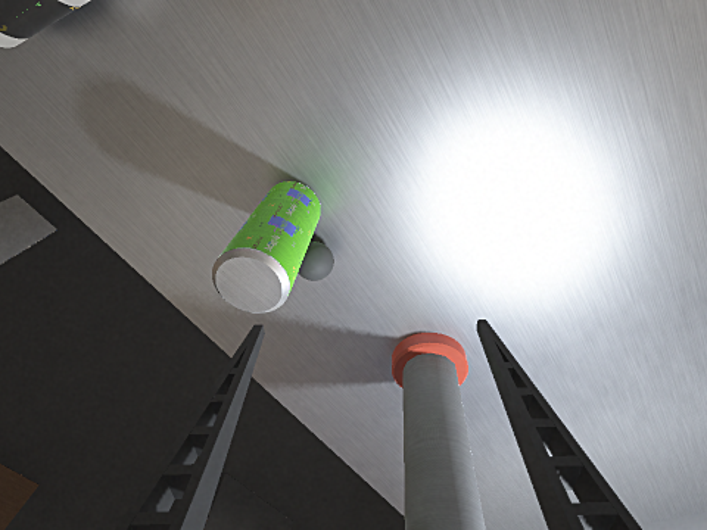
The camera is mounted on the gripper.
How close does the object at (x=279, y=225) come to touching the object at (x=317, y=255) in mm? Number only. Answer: 8
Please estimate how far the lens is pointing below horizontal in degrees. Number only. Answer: 58
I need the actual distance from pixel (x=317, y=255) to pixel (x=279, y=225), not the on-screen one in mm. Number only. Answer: 85
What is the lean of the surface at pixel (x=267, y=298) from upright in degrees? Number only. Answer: 89
